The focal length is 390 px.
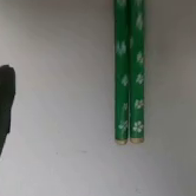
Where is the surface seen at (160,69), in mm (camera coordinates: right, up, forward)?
(32, 15, 192)

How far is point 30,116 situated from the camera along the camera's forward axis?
0.21 metres

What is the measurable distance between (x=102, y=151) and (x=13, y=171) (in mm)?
53

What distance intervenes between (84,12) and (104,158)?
8.0 cm

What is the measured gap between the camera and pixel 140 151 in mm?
209

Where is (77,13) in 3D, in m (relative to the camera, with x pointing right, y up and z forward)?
(-0.010, 0.042, 0.190)

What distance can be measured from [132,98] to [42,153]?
0.06 meters

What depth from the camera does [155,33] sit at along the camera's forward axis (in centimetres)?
18.6

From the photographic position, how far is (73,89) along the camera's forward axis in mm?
203

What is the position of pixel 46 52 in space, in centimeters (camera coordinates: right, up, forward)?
(-2.6, 2.3, 19.9)

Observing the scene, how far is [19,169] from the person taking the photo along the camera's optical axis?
22.3 cm

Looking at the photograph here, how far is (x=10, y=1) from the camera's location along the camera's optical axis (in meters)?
0.19

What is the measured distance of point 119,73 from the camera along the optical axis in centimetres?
19.2

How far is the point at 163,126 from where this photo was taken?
202 millimetres

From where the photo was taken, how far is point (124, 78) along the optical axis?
19.2 cm

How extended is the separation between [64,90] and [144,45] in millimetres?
48
